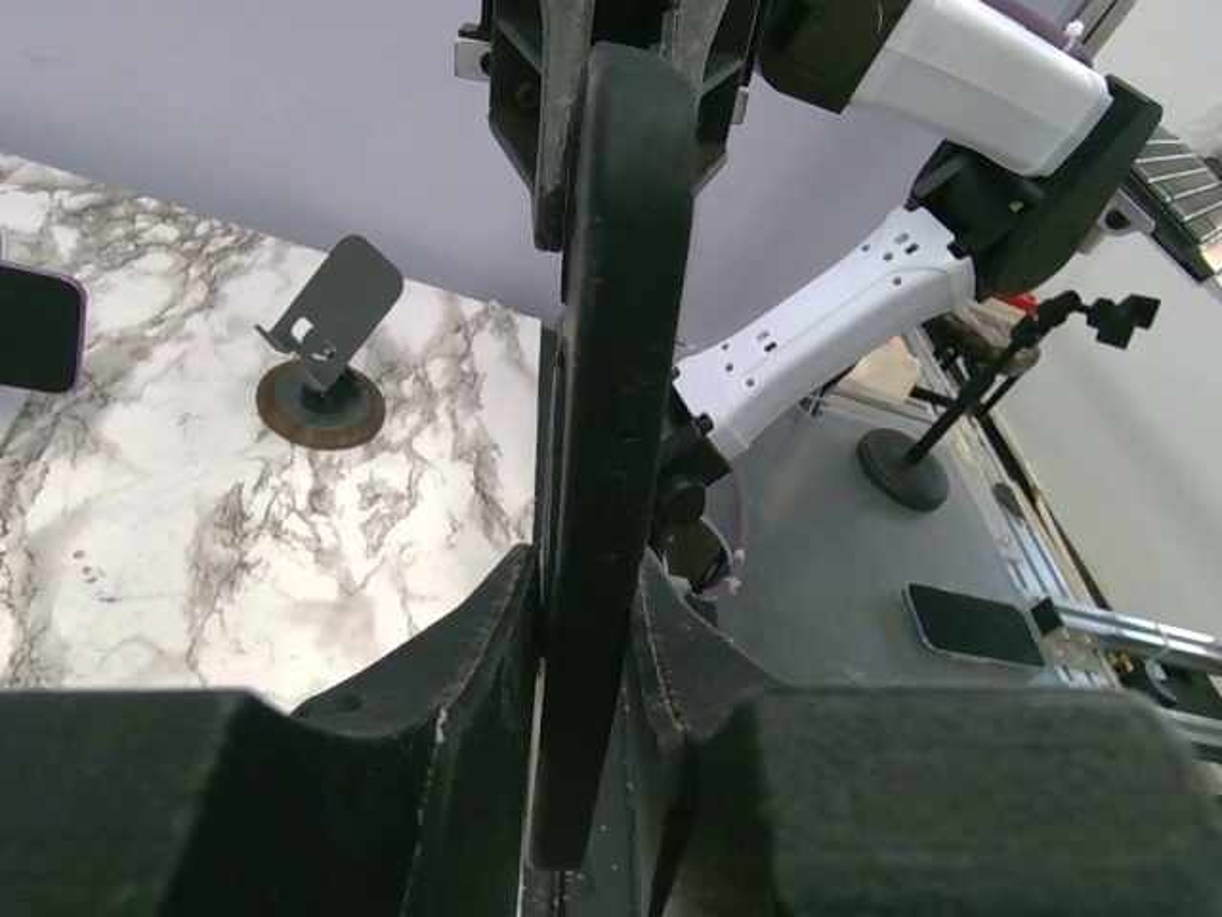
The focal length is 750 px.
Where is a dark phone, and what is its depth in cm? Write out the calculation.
Pixel: (41, 304)
Endpoints: (42, 272), (42, 390)
Apparent size = 390 - 272 = 118 px
Real size ≈ 6.9 cm
Depth = focal length · real size / apparent size = 750 · 6.9 / 118 = 43.9 cm
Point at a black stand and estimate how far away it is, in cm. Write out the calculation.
Pixel: (316, 400)
Endpoints: (311, 447), (339, 243)
Apparent size = √((339 - 311)² + (447 - 243)²) = 206 px
Real size ≈ 14.7 cm
Depth = focal length · real size / apparent size = 750 · 14.7 / 206 = 53.5 cm
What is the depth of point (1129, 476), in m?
2.062
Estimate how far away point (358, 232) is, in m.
0.723
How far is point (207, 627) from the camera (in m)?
0.430
